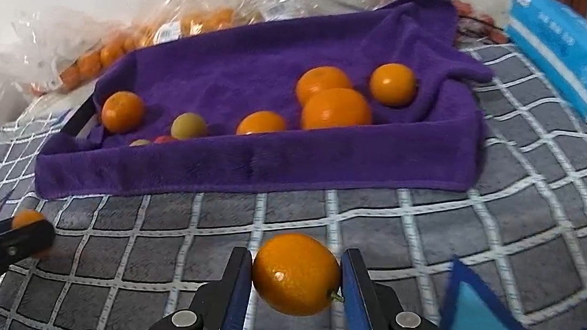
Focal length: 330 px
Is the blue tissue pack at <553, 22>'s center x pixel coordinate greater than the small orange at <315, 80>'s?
Yes
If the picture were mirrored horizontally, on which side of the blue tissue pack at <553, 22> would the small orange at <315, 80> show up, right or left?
Right
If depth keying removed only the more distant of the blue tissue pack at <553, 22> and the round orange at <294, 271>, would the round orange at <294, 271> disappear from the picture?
No
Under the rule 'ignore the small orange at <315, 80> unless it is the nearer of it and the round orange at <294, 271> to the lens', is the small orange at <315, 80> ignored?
Yes
